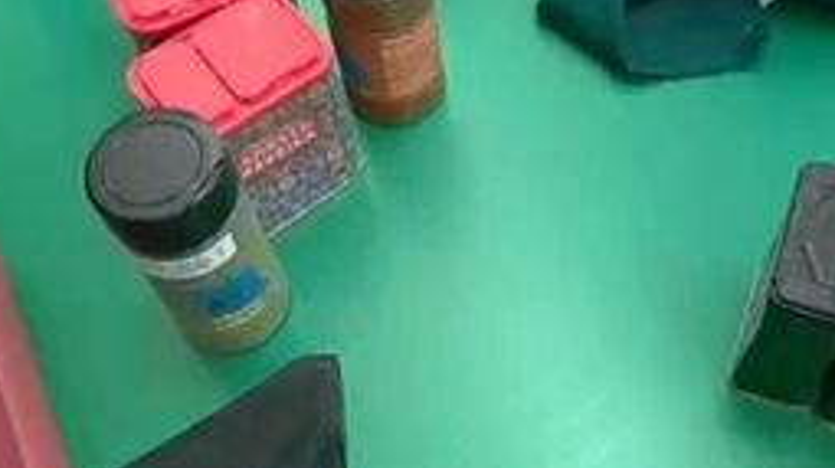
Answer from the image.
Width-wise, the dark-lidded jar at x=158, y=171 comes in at 4 centimetres.
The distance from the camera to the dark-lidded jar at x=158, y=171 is 33 centimetres.
